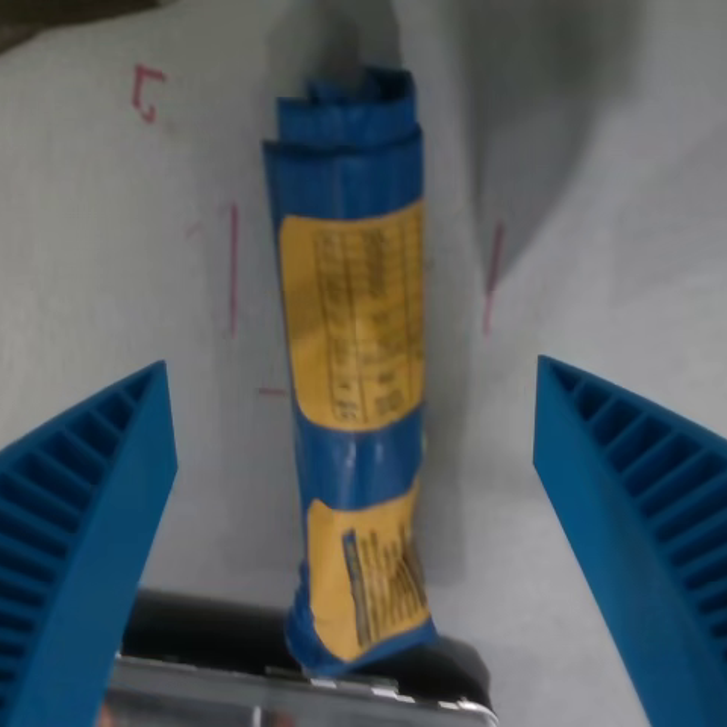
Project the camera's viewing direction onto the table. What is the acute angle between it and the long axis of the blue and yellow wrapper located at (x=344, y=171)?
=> 2°.
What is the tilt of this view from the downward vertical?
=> 24°.
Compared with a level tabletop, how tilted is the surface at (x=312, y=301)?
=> 35°.
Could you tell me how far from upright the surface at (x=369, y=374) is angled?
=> 82°.
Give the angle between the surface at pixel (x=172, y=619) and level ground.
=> 8°.
